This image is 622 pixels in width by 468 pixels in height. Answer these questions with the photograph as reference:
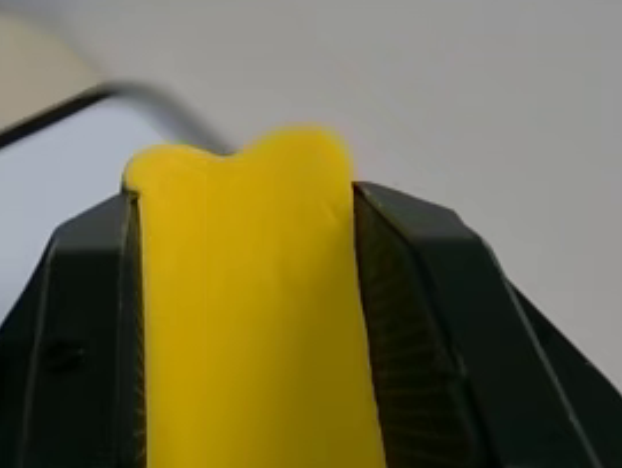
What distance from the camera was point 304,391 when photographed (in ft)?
0.295

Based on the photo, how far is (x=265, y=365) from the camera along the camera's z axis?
0.091 meters

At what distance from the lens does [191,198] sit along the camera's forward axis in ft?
0.312

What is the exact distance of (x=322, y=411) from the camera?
0.089m

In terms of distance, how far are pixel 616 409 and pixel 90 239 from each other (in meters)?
0.046

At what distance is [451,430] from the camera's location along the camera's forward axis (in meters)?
0.070

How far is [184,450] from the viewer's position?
0.283ft

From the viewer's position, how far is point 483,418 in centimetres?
6.8

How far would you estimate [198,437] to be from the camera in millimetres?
87

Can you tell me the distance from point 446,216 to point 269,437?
0.028 meters

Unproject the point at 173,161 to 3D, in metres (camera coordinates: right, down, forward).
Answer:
(-0.015, -0.008, 0.096)

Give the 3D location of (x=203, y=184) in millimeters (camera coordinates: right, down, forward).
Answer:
(-12, -5, 96)

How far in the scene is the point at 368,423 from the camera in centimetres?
8.9

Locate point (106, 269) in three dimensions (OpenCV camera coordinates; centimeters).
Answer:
(-1.8, 0.3, 7.9)
